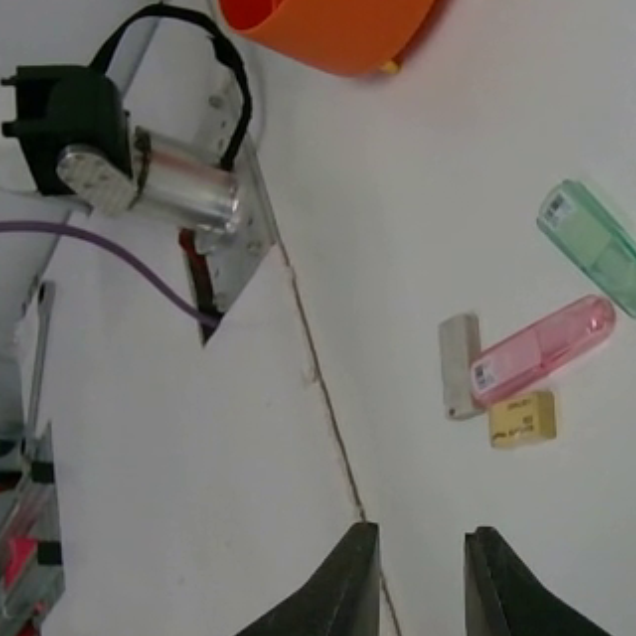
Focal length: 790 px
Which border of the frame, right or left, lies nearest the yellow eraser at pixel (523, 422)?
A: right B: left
A
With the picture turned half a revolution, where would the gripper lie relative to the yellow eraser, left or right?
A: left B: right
B
